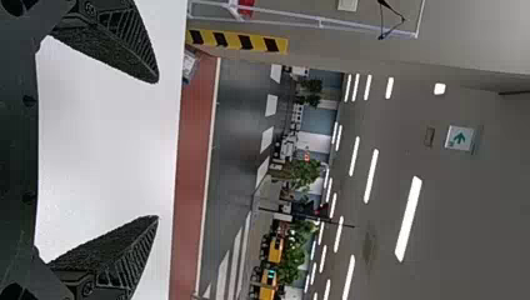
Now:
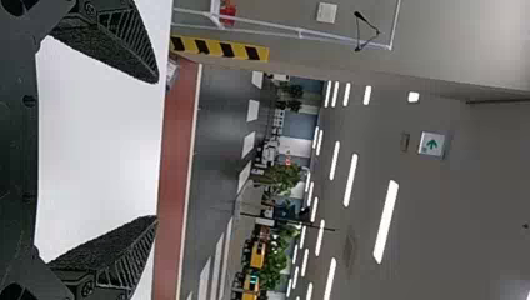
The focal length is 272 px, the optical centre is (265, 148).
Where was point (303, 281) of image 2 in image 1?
[320, 278]
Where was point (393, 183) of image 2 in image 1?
[416, 179]
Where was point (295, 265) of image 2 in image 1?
[313, 261]
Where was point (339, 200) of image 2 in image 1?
[359, 196]
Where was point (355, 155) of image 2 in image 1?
[376, 150]
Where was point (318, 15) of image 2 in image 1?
[339, 4]
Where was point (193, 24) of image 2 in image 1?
[212, 16]
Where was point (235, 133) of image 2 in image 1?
[253, 128]
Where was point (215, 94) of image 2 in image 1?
[234, 88]
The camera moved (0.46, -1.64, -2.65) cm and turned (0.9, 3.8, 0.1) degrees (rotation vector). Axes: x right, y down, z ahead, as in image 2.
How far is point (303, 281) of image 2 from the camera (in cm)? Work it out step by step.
Match in image 1: (320, 278)
Lens distortion: small
Corrected for the turn = (320, 278) rotated by (-0.9, -3.8, -0.1) degrees = (302, 282)
Disparity in x = 302 - 303 = -1 px, too small to triangulate
Depth by eye ≈ 972.6 cm
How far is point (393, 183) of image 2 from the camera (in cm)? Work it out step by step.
Match in image 1: (416, 179)
Lens distortion: small
Corrected for the turn = (416, 179) rotated by (-0.9, -3.8, -0.1) degrees = (394, 182)
Disparity in x = 394 - 393 = 1 px, too small to triangulate
Depth by eye ≈ 390.6 cm
